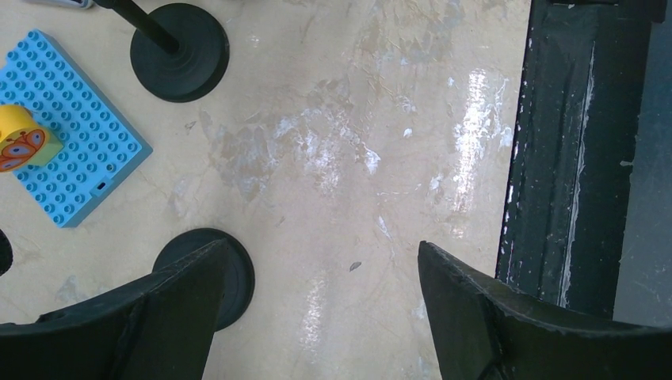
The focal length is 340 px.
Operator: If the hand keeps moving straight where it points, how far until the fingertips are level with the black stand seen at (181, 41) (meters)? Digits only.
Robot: 0.287
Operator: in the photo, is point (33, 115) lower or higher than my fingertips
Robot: higher
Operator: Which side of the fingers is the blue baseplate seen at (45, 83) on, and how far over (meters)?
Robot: left by 0.320
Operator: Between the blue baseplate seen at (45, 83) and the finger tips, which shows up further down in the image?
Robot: the finger tips
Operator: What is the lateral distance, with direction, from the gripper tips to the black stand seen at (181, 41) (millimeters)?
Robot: left by 165
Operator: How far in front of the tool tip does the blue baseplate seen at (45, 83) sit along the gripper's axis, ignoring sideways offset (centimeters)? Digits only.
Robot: 26.1
